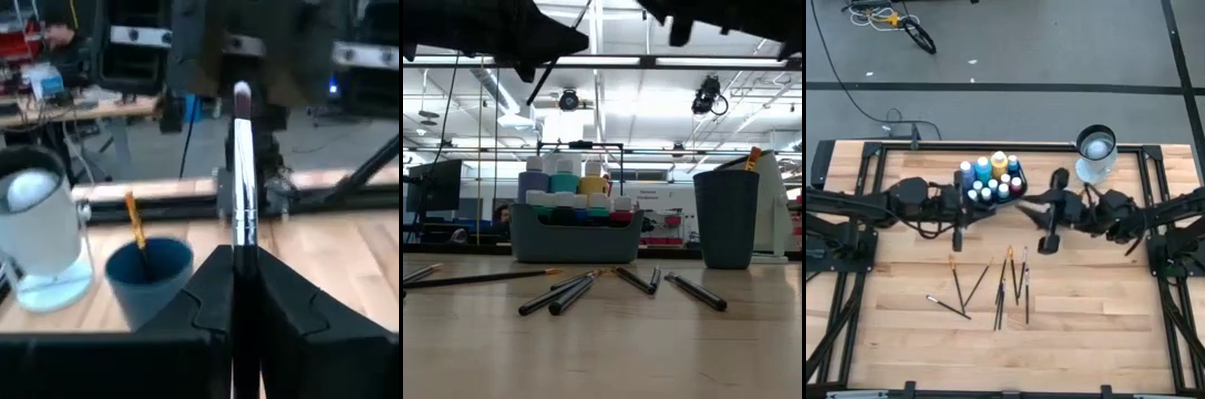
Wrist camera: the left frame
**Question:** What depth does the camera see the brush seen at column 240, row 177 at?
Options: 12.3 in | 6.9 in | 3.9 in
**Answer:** 3.9 in

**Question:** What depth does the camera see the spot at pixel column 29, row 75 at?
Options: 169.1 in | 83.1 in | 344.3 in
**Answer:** 83.1 in

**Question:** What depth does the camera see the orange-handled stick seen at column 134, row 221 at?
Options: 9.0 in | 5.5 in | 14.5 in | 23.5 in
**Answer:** 14.5 in

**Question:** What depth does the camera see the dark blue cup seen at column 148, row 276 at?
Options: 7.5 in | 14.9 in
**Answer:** 14.9 in

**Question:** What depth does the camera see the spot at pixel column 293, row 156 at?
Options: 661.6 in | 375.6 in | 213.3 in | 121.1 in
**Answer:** 121.1 in

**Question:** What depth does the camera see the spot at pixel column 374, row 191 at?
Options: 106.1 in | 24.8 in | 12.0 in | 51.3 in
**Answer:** 24.8 in

